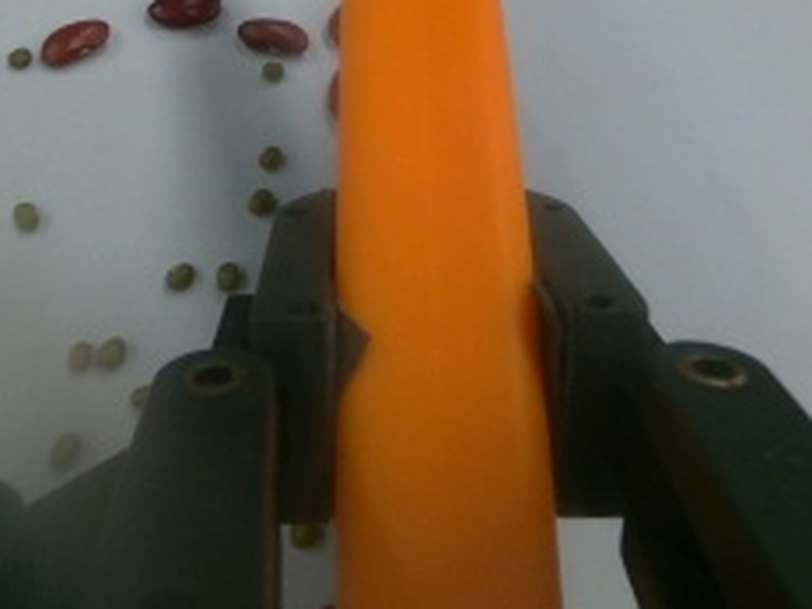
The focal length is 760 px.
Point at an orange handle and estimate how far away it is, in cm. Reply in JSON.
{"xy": [449, 565], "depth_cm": 6.8}
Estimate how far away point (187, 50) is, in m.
0.170
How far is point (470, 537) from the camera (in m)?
0.069
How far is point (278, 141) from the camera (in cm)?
16.4
